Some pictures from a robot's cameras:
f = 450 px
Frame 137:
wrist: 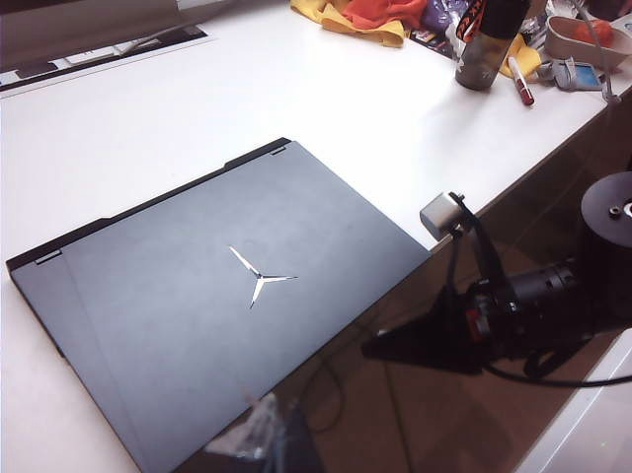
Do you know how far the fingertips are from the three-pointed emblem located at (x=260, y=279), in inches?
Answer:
About 14.8 inches.
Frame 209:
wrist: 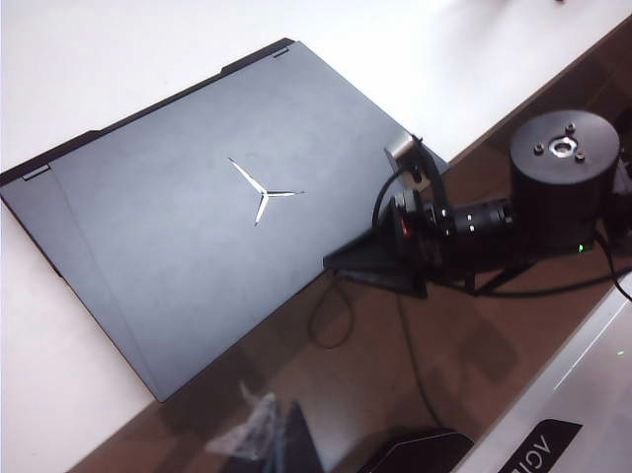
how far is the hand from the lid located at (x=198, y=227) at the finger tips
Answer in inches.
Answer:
My estimate: 13.1 inches.
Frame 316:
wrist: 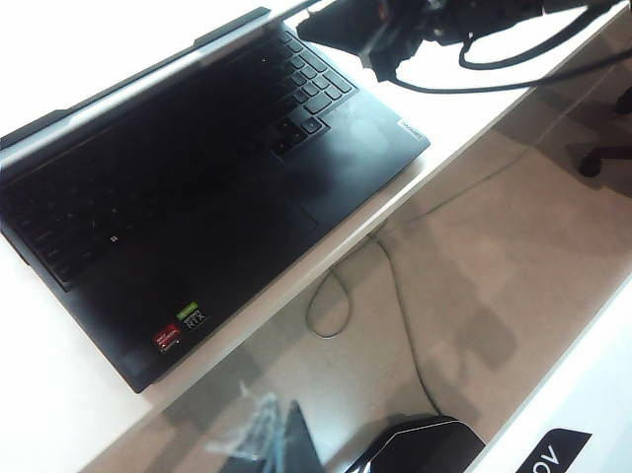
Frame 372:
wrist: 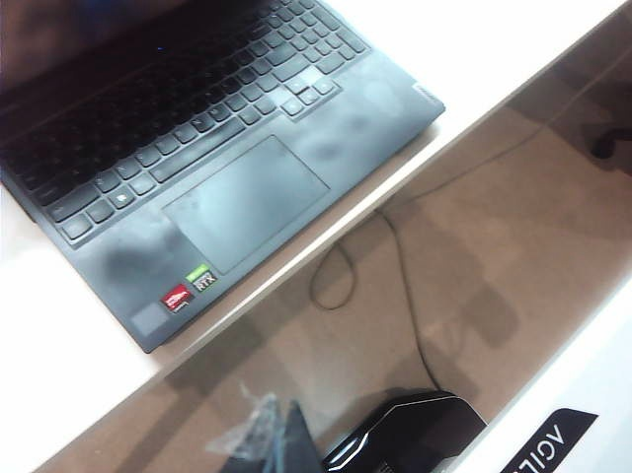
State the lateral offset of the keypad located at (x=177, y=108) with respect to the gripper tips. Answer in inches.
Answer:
It comes to 4.9 inches left.
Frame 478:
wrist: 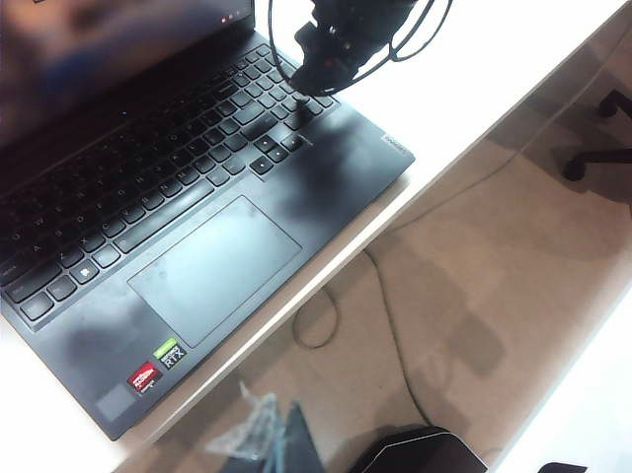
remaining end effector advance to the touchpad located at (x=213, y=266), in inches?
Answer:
Roughly 9.6 inches.
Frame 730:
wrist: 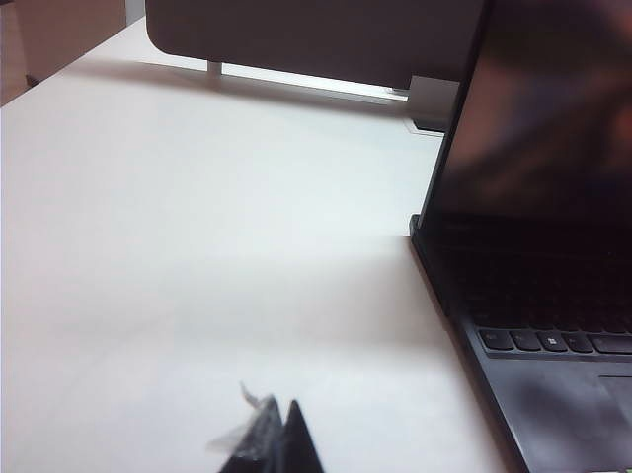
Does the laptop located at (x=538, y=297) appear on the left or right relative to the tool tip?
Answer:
The answer is right.
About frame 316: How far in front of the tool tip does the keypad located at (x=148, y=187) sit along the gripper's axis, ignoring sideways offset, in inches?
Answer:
Looks like 11.9 inches.
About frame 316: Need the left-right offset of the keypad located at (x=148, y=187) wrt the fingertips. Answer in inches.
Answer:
5.9 inches left or so.
